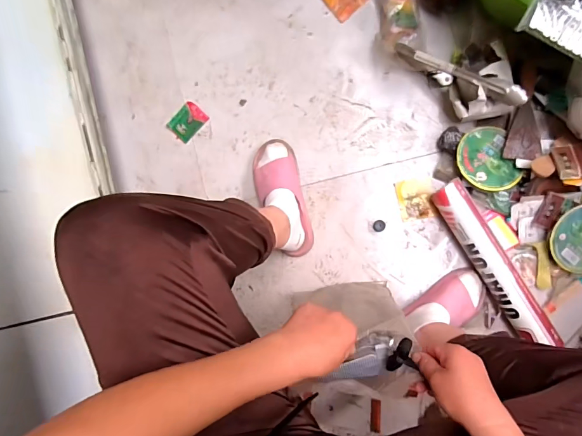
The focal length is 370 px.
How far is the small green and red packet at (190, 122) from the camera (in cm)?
81.2
